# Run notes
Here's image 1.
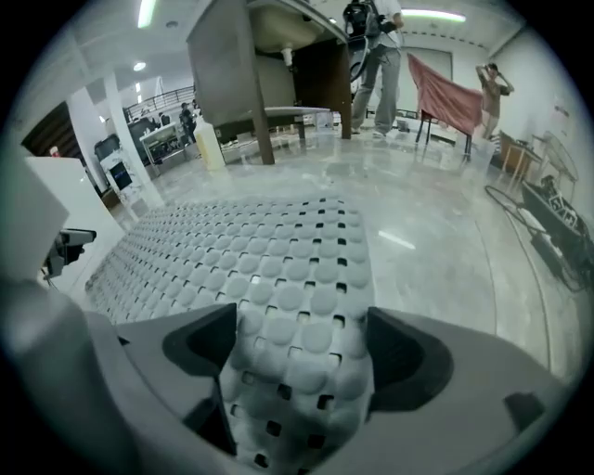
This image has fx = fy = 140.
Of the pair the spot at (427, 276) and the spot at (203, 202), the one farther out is the spot at (203, 202).
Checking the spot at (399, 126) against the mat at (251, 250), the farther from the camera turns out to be the spot at (399, 126).
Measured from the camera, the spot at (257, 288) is 13 centimetres away.
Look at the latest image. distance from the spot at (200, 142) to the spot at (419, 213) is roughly 83 centimetres
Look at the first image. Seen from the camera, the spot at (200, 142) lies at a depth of 49 centimetres.
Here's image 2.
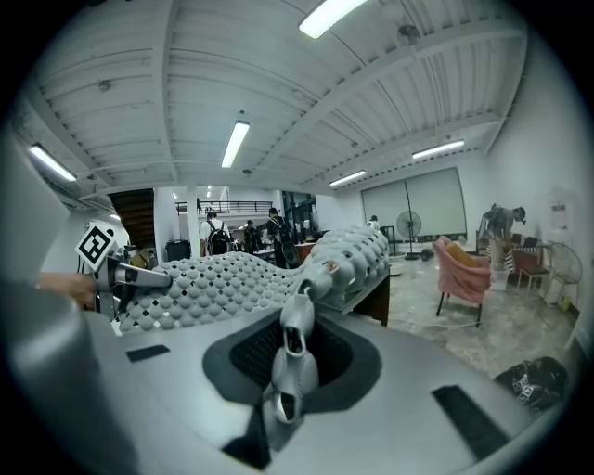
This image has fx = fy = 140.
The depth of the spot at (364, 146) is 269 centimetres.
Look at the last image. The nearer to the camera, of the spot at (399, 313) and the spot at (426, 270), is the spot at (399, 313).
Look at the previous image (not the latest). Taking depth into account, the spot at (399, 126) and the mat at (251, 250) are 464 centimetres apart.
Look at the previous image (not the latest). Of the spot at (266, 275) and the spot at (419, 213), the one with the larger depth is the spot at (419, 213).
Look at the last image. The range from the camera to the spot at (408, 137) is 215 centimetres.
